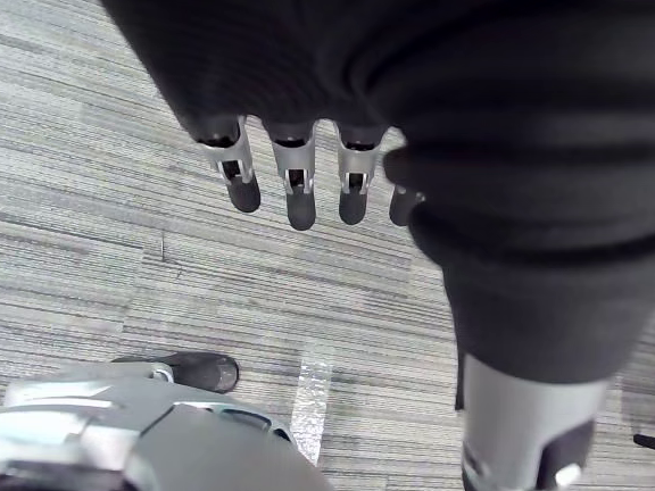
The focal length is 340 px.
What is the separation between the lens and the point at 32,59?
0.54m

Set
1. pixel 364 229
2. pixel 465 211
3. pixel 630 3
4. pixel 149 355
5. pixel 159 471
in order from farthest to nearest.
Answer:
1. pixel 364 229
2. pixel 149 355
3. pixel 159 471
4. pixel 465 211
5. pixel 630 3

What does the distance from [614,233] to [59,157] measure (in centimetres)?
66.1

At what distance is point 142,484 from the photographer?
113mm

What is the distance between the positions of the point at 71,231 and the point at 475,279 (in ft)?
1.98

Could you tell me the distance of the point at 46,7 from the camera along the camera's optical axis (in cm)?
56.2

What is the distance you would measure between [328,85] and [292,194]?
0.10m

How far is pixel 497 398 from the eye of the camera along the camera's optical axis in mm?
66

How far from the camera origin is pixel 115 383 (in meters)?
0.20

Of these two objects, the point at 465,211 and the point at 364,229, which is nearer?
the point at 465,211

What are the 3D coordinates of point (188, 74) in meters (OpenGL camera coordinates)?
(-0.033, 0.040, -0.084)

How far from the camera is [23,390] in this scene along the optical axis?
194 millimetres

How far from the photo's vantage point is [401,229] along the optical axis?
0.66 metres

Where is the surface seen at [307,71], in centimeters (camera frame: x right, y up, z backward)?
(-0.4, 3.7, -7.6)

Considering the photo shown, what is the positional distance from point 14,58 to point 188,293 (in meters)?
0.43

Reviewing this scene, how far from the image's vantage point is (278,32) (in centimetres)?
6.7

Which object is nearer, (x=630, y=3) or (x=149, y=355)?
(x=630, y=3)

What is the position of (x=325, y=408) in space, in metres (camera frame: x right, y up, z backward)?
(-0.003, -0.273, -0.563)

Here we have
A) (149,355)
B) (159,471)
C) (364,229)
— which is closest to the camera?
(159,471)

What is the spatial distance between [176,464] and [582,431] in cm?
12.5

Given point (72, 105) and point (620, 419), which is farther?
point (620, 419)

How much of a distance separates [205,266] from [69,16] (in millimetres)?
445

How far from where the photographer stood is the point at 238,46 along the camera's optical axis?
74mm
